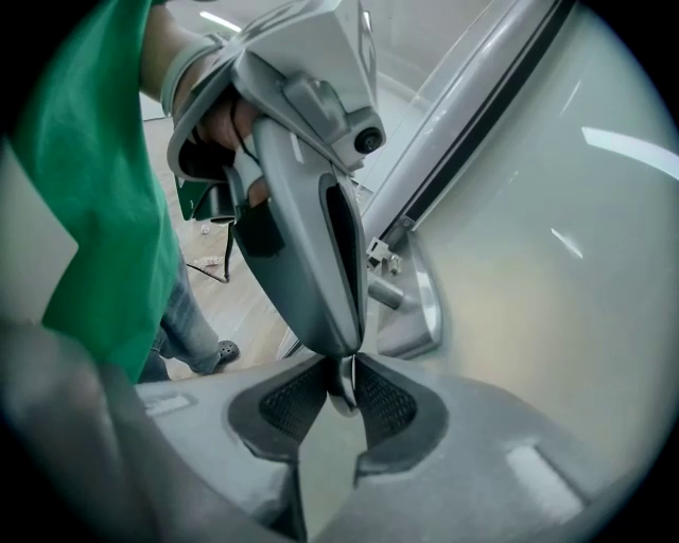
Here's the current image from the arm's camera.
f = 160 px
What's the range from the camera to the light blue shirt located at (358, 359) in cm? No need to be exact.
not found
Which of the two, the handle located at (418, 308) or the spot at pixel (488, 268), is further from the camera?
the handle located at (418, 308)
